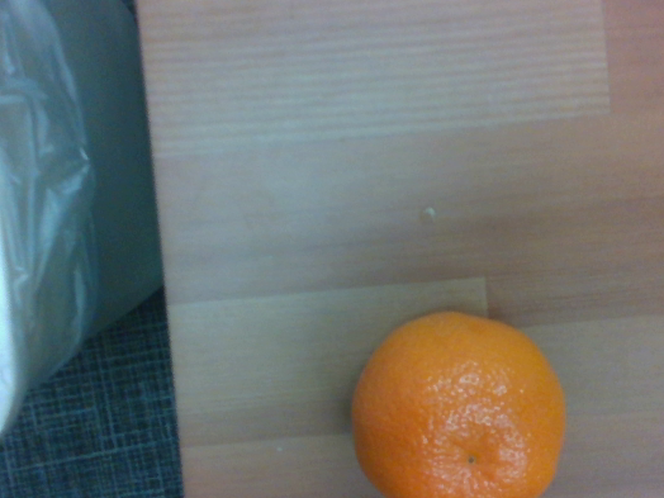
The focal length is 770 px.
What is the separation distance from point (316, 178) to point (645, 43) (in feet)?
0.370

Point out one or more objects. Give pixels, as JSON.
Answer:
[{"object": "white waste bin", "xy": [18, 205]}, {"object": "tangerine", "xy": [459, 420]}]

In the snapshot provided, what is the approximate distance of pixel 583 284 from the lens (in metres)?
0.250

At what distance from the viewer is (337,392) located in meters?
0.253

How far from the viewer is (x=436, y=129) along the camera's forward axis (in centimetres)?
24.9

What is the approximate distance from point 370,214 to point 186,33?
0.270 feet

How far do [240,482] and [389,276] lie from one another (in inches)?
3.32

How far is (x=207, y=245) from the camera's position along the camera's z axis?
252 mm

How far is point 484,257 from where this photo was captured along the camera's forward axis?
250 millimetres

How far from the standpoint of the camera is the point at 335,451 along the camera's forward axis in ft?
0.831

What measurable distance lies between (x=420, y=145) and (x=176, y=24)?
0.087 meters

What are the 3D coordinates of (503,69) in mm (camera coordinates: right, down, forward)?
(55, -58, 247)

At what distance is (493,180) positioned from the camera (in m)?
0.249

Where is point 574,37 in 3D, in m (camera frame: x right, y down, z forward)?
(0.077, -0.067, 0.247)

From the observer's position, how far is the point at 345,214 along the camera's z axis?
0.250 m
